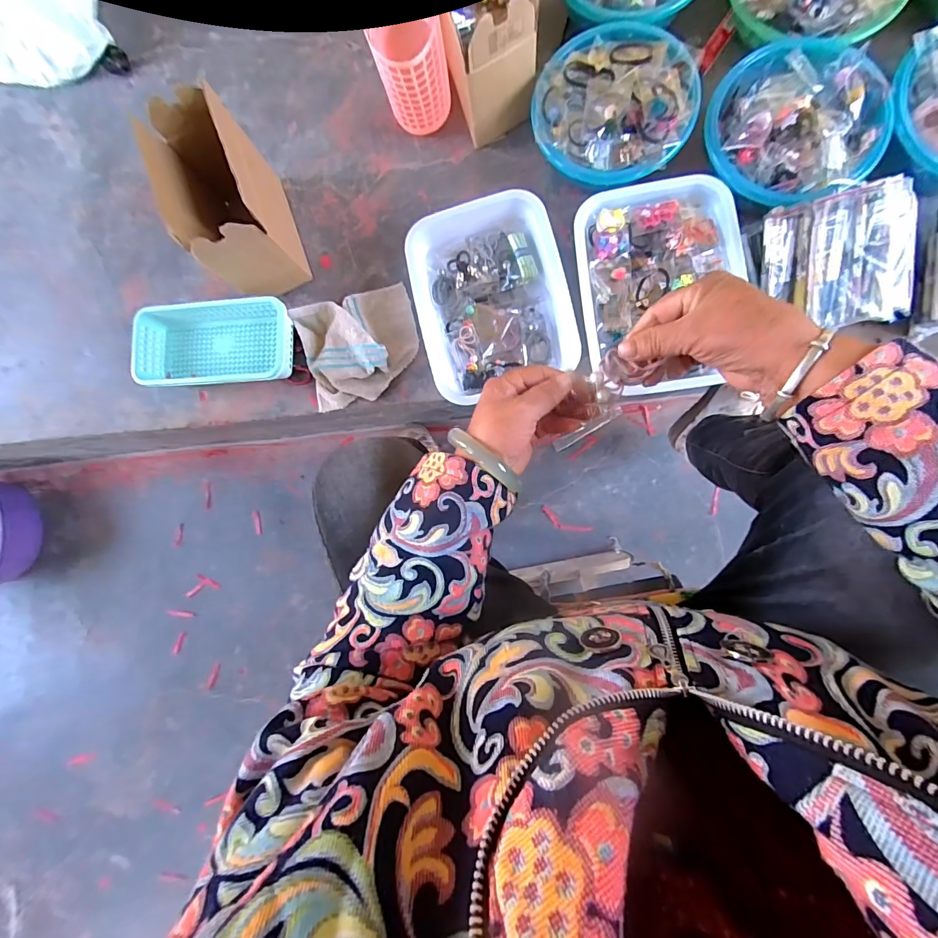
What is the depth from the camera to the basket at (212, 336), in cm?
68.5
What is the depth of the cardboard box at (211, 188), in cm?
61.6
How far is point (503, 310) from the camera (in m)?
0.599
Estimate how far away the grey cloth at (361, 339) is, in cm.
66.5
